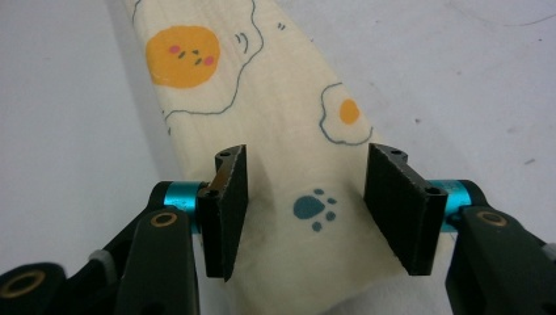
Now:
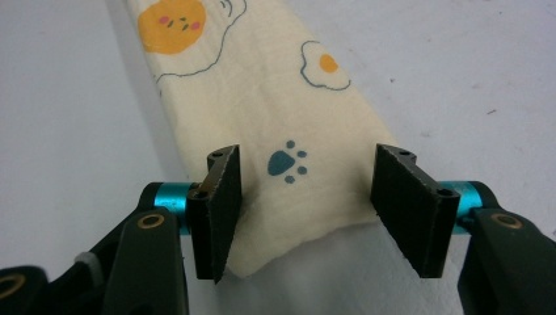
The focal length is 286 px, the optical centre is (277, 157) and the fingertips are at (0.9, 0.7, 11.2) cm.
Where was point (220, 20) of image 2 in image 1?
[236, 56]
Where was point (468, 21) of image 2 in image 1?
[503, 50]
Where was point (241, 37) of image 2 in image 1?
[258, 79]
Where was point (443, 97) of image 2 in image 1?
[475, 143]
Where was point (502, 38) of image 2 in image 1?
[542, 71]
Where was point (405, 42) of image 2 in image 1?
[433, 75]
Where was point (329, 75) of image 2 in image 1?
[349, 127]
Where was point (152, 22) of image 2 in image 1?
[162, 51]
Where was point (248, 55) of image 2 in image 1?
[265, 101]
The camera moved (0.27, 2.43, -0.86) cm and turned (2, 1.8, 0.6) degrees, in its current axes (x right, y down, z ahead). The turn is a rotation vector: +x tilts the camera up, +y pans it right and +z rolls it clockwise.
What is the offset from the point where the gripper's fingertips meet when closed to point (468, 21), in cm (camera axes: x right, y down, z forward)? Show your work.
Match in image 1: (503, 50)
Lens distortion: small
Corrected for the turn = (503, 50) rotated by (-2, -1.8, -0.6) degrees = (485, 61)
Disparity in y = 61 - 21 = 40 px
Pixels from centre = 61 - 157 = -96 px
Depth = (focal length × move down - pixels from centre × move ahead) / disparity = (286 × 2.43 - (-96) × (-0.86)) / 40 = (694.98 - 82.56) / 40 = 612.42 / 40 = 15.3 cm
Right of the camera = (x - centre x) × depth / focal length = (468 - 277) × 15.3 / 286 = 10.2 cm
Down from the camera = (y - centre y) × depth / focal length = (21 - 157) × 15.3 / 286 = -7.3 cm
From the fingertips = (right, down, depth) - fingertips = (10.2, -7.3, 15.3) - (0.9, 0.7, 11.2) = (9.3, -8.0, 4.1) cm
Would closing now pinch that exact spot? no
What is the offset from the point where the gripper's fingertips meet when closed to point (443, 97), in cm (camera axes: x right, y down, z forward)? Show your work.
Match in image 1: (475, 143)
Lens distortion: small
Corrected for the turn = (475, 143) rotated by (-2, -1.8, -0.6) degrees = (462, 151)
Disparity in y = 151 - 97 = 54 px
Pixels from centre = 151 - 157 = -6 px
Depth = (focal length × move down - pixels from centre × move ahead) / disparity = (286 × 2.43 - (-6) × (-0.86)) / 54 = (694.98 - 5.16) / 54 = 689.82 / 54 = 12.8 cm
Right of the camera = (x - centre x) × depth / focal length = (443 - 277) × 12.8 / 286 = 7.4 cm
Down from the camera = (y - centre y) × depth / focal length = (97 - 157) × 12.8 / 286 = -2.7 cm
From the fingertips = (right, down, depth) - fingertips = (7.4, -2.7, 12.8) - (0.9, 0.7, 11.2) = (6.5, -3.4, 1.6) cm
Would closing now pinch that exact spot? no
